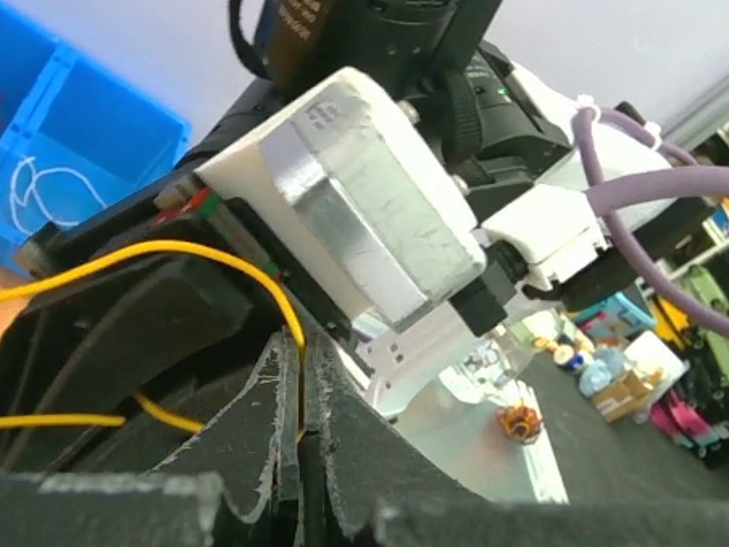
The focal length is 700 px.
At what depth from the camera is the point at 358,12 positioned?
19.0cm

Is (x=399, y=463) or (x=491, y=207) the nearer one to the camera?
(x=399, y=463)

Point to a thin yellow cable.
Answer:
(95, 258)

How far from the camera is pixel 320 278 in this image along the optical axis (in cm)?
17.0

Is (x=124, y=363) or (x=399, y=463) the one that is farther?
(x=124, y=363)

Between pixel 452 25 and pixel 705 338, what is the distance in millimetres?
4367

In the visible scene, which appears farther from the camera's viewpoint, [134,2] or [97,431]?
[134,2]

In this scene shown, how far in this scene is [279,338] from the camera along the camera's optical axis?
0.134 meters

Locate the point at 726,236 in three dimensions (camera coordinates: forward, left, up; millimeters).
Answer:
(4387, -2177, 227)

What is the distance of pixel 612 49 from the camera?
76.9 cm

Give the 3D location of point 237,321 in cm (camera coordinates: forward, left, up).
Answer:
(16.2, 3.0, -1.1)

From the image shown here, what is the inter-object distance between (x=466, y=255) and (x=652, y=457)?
401.1cm

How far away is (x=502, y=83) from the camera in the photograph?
305 mm

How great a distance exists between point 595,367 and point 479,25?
3708 millimetres

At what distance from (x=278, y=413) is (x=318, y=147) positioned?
6.6cm

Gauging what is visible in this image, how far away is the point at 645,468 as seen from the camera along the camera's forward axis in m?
3.610

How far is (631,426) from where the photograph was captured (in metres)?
3.829

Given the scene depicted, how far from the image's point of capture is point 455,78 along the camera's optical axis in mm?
243
